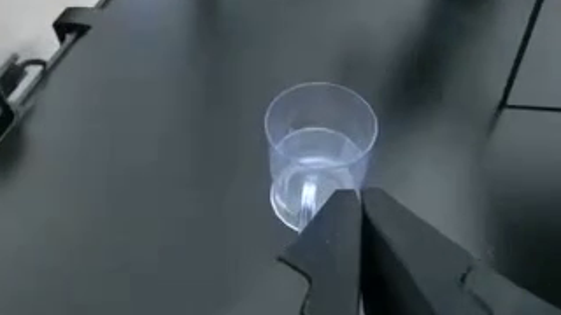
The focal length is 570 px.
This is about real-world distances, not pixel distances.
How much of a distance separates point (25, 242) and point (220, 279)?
149 millimetres

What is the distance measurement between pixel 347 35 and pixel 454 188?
196 mm

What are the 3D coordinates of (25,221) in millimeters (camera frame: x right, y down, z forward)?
(-193, 48, 442)

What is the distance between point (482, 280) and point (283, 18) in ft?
1.739

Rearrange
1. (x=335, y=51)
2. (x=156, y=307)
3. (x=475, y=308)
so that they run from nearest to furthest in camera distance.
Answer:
(x=475, y=308) < (x=156, y=307) < (x=335, y=51)

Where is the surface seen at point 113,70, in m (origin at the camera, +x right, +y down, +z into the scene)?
(-0.157, -0.083, 0.538)

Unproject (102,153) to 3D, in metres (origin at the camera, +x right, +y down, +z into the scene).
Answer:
(-0.148, -0.004, 0.481)

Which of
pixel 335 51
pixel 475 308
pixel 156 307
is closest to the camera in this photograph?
pixel 475 308

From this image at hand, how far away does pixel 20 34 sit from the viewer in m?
1.896

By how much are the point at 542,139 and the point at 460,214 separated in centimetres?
11.1

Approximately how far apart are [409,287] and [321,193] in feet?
1.005

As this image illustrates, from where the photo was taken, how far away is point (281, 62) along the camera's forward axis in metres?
0.537

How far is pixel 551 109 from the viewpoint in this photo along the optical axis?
488 mm

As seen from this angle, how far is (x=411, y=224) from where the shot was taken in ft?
0.285

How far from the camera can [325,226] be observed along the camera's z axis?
87 millimetres

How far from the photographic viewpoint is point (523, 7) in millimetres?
573

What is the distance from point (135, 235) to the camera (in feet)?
1.412

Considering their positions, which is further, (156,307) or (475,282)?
(156,307)

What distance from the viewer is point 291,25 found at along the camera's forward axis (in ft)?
1.863

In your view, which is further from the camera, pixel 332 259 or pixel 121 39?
pixel 121 39

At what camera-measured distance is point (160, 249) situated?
42.2 centimetres

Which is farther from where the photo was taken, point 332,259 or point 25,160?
point 25,160

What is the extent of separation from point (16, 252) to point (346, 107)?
261mm
